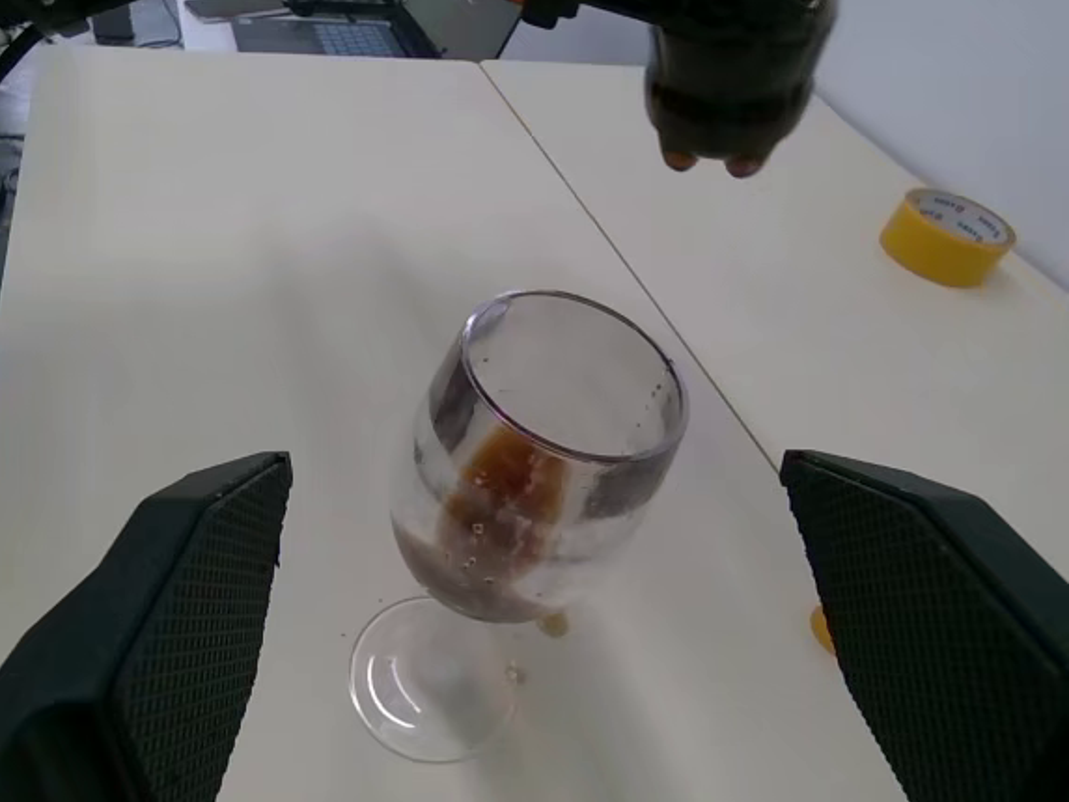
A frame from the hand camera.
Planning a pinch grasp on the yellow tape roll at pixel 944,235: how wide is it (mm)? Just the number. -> 84
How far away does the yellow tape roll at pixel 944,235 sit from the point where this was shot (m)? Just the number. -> 0.542
